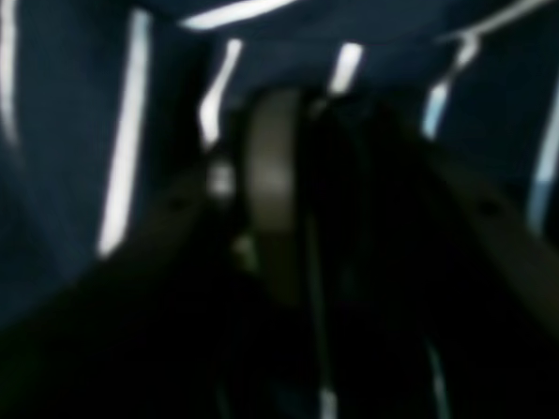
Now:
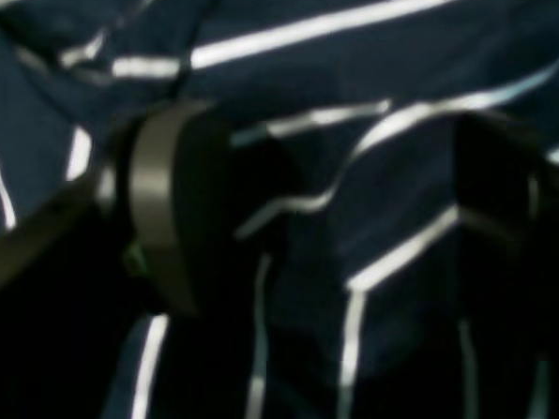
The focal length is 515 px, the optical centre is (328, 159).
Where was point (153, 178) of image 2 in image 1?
moved
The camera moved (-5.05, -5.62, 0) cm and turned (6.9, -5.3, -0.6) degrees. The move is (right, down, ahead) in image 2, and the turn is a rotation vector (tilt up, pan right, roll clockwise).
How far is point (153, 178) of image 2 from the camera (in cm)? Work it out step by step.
Match in image 1: it moved, so can't triangulate
Depth: about 8.4 cm
